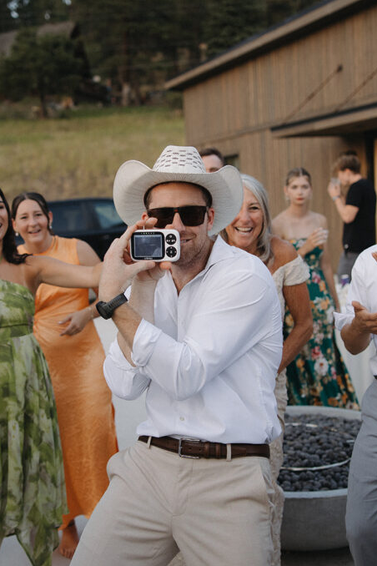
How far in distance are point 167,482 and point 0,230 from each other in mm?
1549

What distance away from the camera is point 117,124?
41.6m

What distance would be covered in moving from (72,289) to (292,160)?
39.6ft

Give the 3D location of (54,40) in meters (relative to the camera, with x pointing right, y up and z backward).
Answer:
(-8.97, 16.24, -41.98)

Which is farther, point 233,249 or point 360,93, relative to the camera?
point 360,93

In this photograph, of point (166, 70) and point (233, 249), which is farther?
point (166, 70)

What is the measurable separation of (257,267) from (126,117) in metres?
43.9

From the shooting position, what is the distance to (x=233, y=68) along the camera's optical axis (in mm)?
16928

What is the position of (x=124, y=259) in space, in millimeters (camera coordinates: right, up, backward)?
(-202, 76, -2018)

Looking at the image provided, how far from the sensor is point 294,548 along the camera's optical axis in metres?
3.21

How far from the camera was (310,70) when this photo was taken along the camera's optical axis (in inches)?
545

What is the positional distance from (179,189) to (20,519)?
169cm

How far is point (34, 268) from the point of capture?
3080mm

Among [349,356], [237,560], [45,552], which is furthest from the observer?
[349,356]

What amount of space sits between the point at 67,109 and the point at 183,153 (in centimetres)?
4585

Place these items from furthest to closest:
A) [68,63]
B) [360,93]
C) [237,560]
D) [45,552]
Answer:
[68,63] > [360,93] > [45,552] > [237,560]

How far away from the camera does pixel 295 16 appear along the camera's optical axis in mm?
13687

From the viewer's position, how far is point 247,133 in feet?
54.1

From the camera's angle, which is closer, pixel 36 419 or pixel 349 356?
pixel 36 419

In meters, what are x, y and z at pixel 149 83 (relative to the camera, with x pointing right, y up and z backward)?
(-3.08, 15.82, -50.27)

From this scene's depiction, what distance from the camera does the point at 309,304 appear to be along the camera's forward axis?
128 inches

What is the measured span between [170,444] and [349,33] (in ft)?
40.0

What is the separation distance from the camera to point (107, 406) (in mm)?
3560
